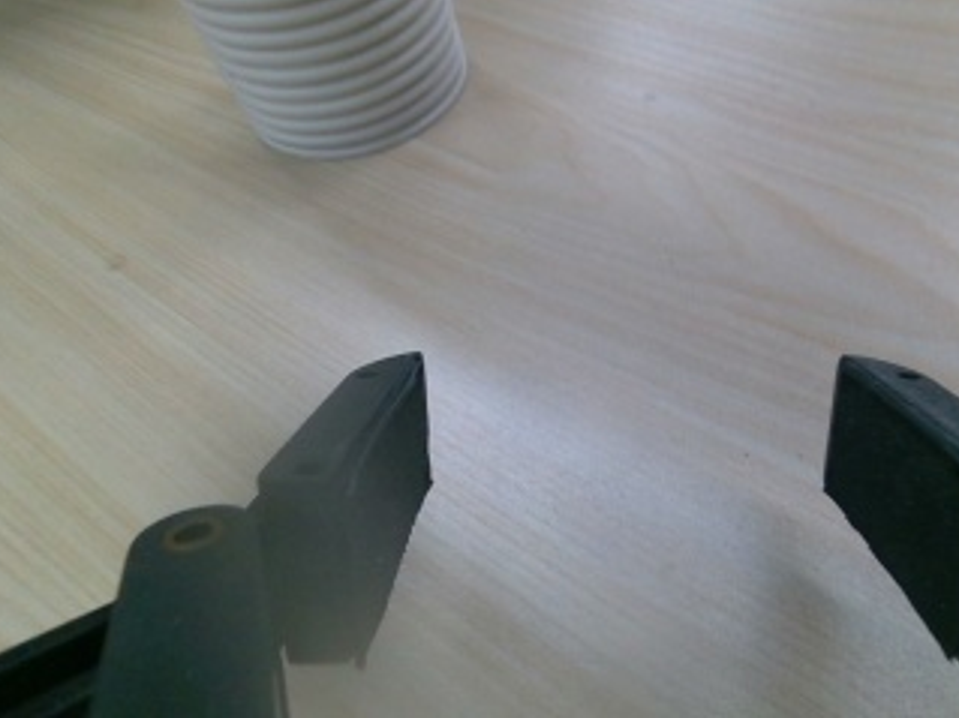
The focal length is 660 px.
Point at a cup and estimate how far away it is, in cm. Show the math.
Position in the image: (344, 64)
Opposite edges: (223, 78), (464, 78)
Apparent span = 464 - 223 = 241 px
Actual span ≈ 6.8 cm
Depth = focal length × actual span / apparent span = 660 × 6.8 / 241 = 18.6 cm
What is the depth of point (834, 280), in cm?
15.5
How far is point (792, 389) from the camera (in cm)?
14.0
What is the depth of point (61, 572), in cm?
13.5
